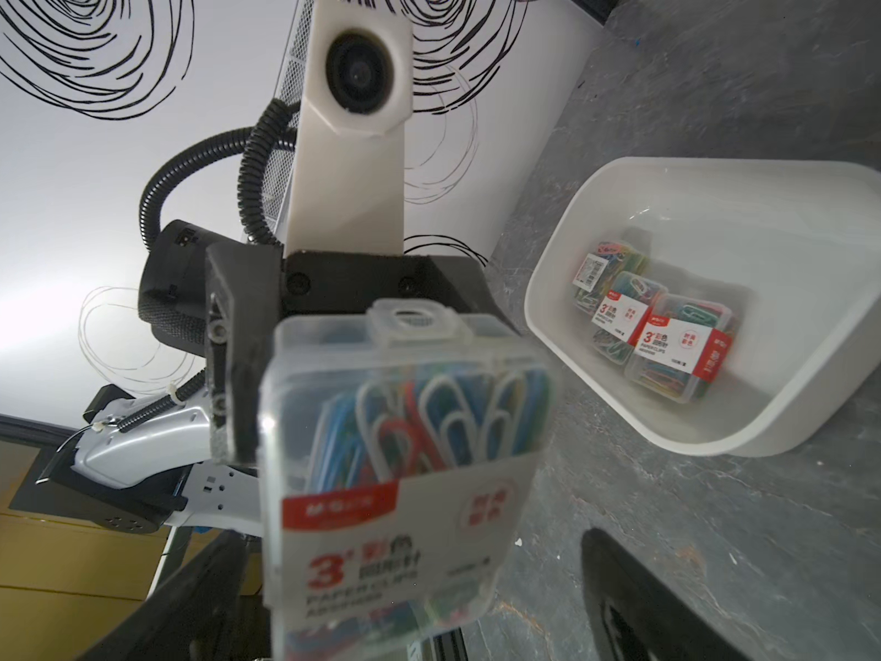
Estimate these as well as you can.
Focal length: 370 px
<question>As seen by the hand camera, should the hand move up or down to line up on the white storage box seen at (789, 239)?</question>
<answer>Head up to aim at the white storage box seen at (789, 239).</answer>
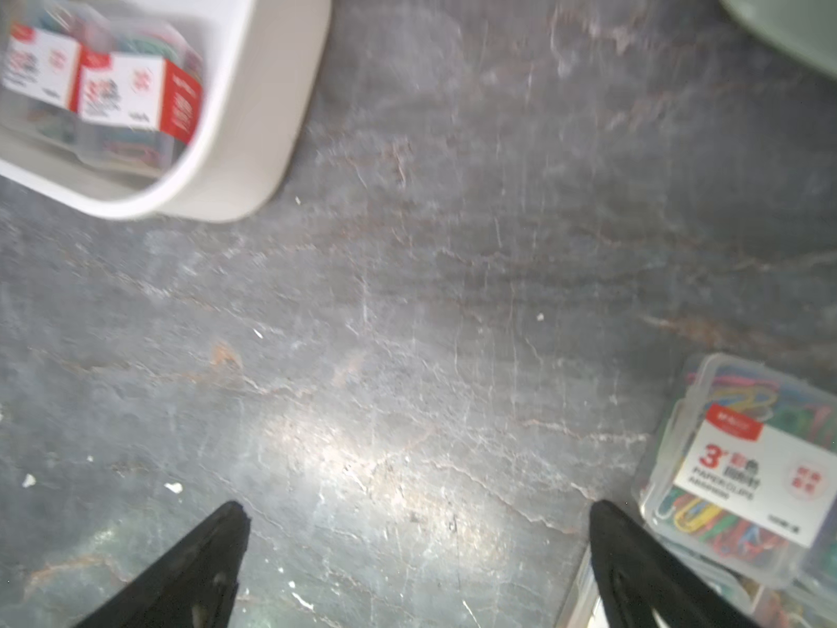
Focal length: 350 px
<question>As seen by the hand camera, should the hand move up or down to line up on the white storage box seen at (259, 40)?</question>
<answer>Head up to aim at the white storage box.</answer>
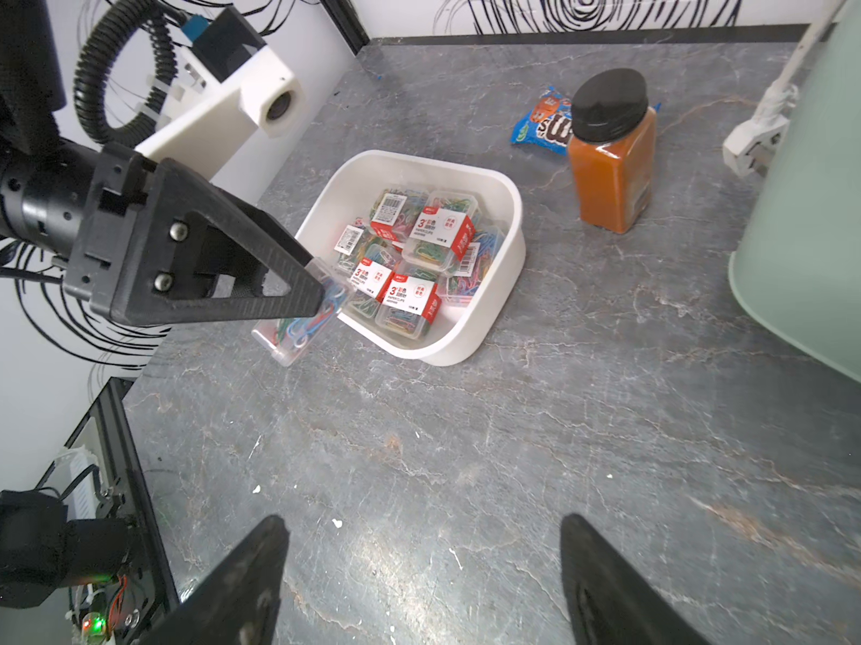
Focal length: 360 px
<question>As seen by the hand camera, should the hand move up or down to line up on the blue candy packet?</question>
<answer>Head up to aim at the blue candy packet.</answer>
